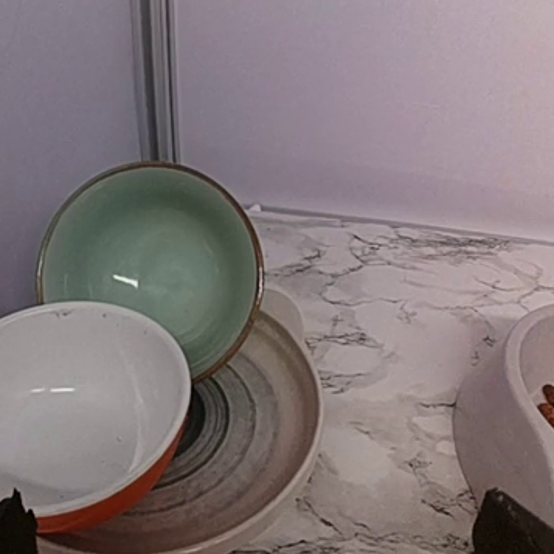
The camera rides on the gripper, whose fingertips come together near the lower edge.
Could you work out how far sideways the hand has to go to line up with the green bowl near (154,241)?
left by 0.05 meters
how far do I still have to push forward to be even with the green bowl
approximately 0.21 meters
